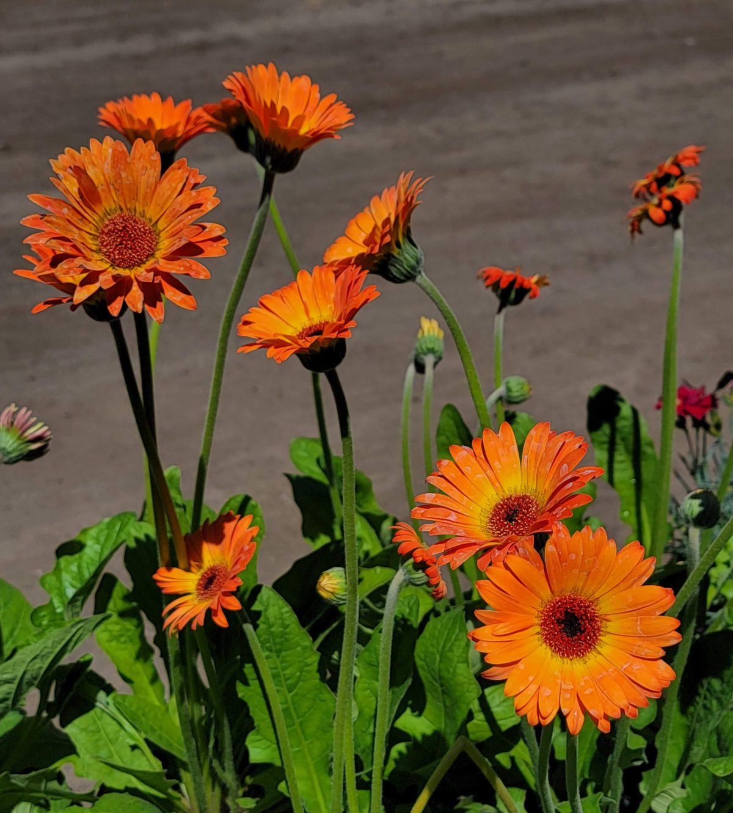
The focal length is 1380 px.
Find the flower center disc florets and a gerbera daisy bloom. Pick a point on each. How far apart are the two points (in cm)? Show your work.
Flower center disc florets: pixel (570, 625), depth ≈ 56.6 cm
Gerbera daisy bloom: pixel (576, 630), depth ≈ 56.5 cm
Gap in the image plane ≈ 0.3 cm
Depth gap = 56.6 - 56.5 = 0.1 cm
Total distance = √(gap in the image plane² + depth gap²) = √(0.3² + 0.1²) = 0.3 cm
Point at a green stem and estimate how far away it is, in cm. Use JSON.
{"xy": [225, 343], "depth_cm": 68.9}
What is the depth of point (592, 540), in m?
0.559
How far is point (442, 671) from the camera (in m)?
0.722
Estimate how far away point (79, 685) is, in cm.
79.1
